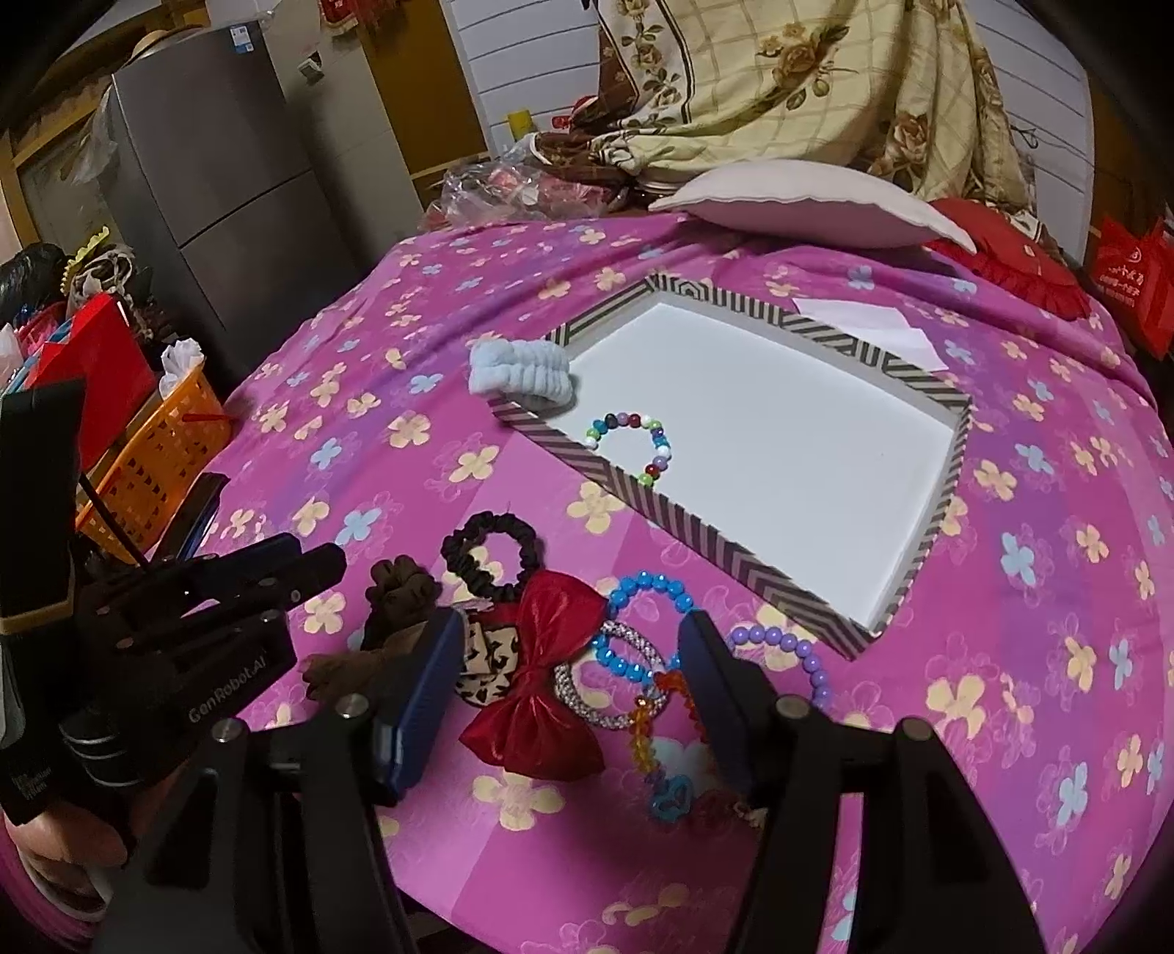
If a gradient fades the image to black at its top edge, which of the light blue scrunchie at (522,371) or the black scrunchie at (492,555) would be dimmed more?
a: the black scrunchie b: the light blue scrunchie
b
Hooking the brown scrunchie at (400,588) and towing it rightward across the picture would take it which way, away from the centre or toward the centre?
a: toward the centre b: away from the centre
a
